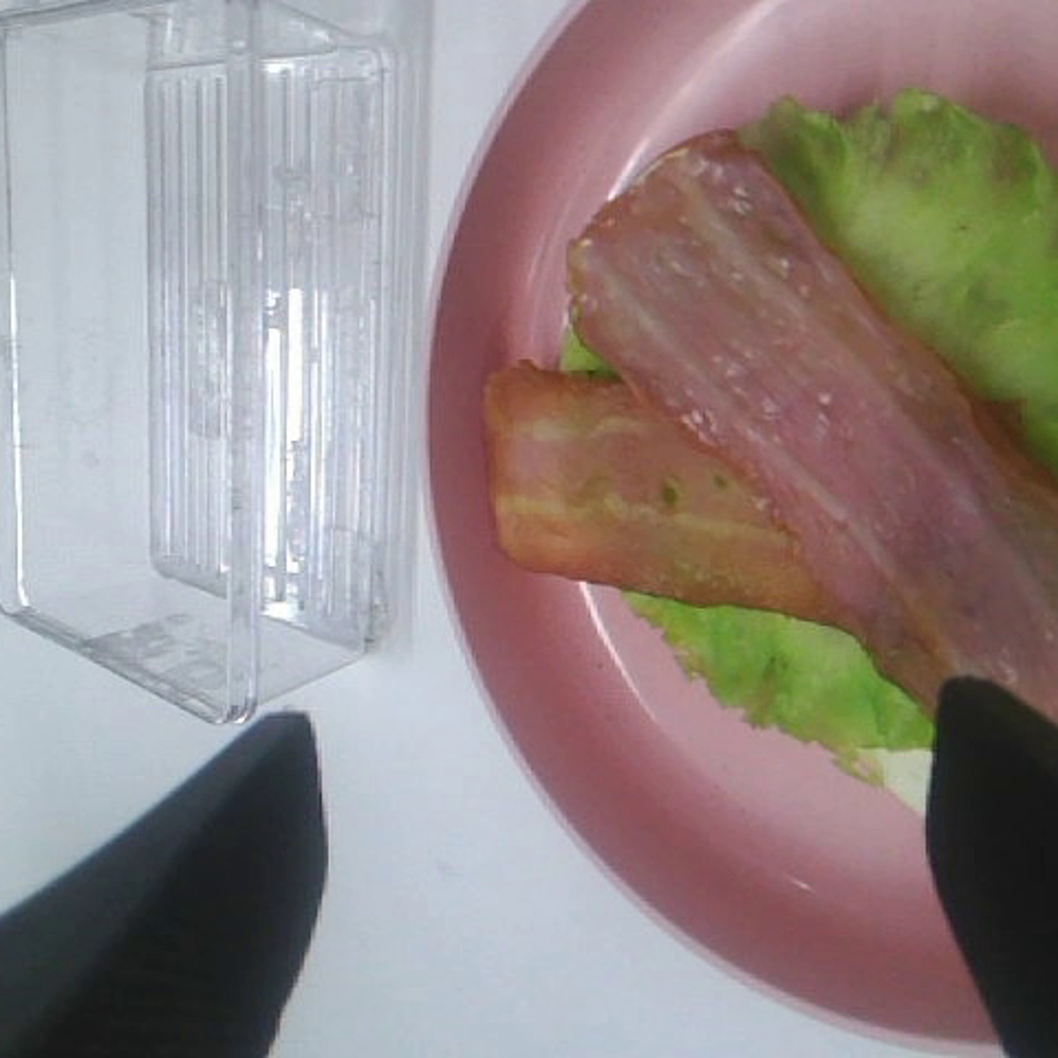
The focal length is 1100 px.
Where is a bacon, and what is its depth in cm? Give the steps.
Location: (953, 560)
Edges: (802, 562), (970, 402)
Size in pixels = sqrt((970 - 802)^2 + (562 - 402)^2) = 232 px
True size: about 4.1 cm
Distance from the camera = focal length * true size / size in pixels = 1100 * 4.1 / 232 = 19.4 cm
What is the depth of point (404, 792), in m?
0.323
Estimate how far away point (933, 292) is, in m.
0.183
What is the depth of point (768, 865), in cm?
23.3
